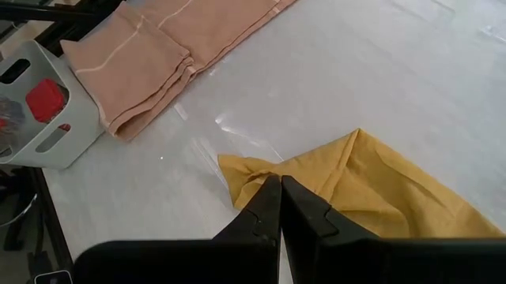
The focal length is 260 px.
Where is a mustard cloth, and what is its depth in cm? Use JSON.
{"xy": [371, 189], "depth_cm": 28.5}
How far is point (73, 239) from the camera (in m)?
0.385
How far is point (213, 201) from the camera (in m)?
0.342
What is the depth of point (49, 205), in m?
0.419
